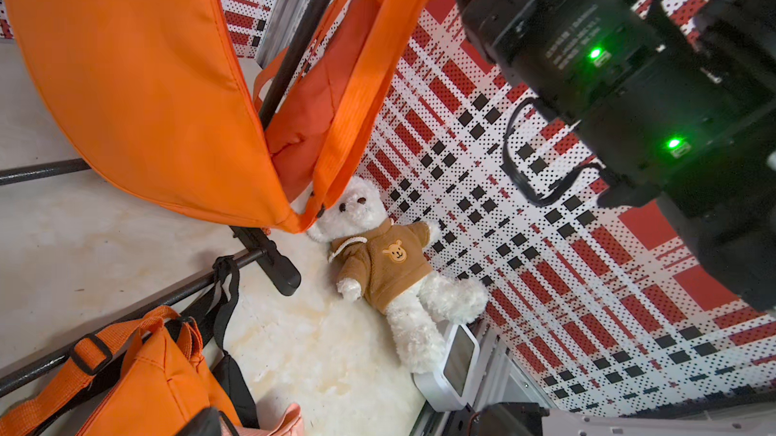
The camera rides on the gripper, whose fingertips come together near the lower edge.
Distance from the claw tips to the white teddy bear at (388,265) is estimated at 39.7 centimetres.
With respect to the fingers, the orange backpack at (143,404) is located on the left.
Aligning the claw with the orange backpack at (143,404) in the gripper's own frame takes 16.5 centimetres left and 13.9 centimetres down.
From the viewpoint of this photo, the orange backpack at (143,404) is 26.0 centimetres away.
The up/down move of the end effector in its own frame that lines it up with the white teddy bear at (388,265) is 16.3 centimetres down.
